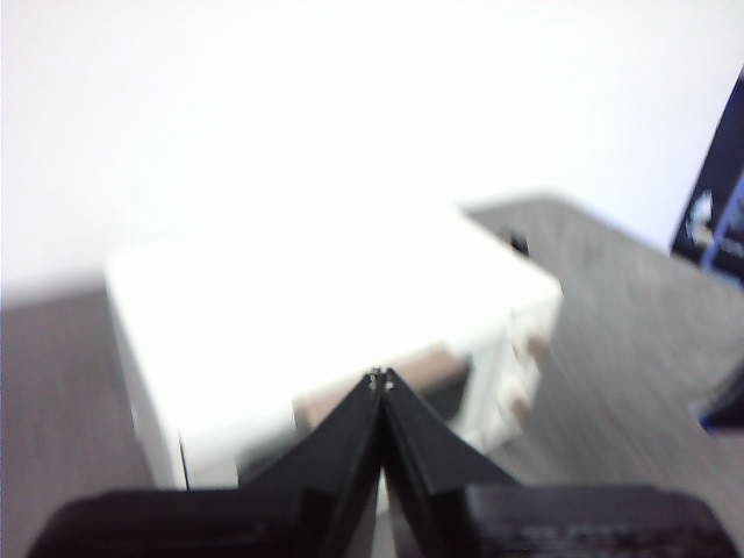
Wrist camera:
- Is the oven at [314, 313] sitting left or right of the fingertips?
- From what I can see, left.
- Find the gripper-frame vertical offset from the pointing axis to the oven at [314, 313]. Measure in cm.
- The gripper should go 10.1 cm down.
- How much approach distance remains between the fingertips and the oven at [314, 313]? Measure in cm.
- Around 27.9 cm forward.
